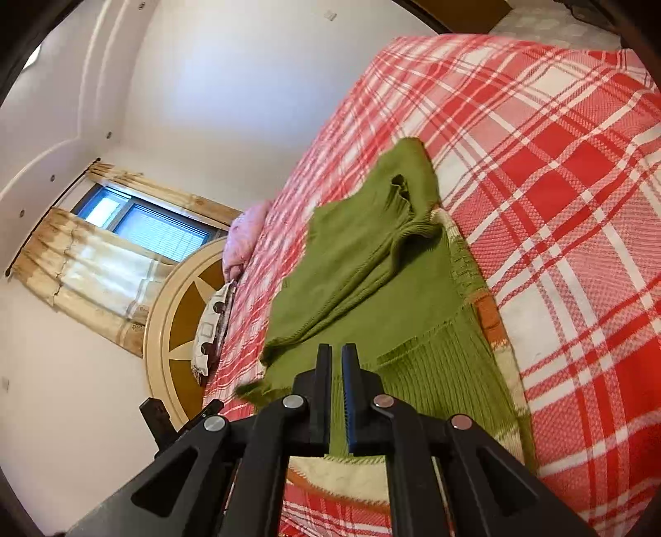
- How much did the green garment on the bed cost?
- The photo can't show what the green garment cost, so I can't tell.
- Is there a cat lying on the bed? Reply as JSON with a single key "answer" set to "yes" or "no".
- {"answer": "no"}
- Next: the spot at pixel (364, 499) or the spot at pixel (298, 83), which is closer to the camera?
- the spot at pixel (364, 499)
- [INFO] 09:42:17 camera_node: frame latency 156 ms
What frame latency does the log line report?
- 156 ms
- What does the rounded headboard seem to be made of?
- It seems to be made of wood.
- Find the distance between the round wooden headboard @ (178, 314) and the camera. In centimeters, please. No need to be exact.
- 152 cm
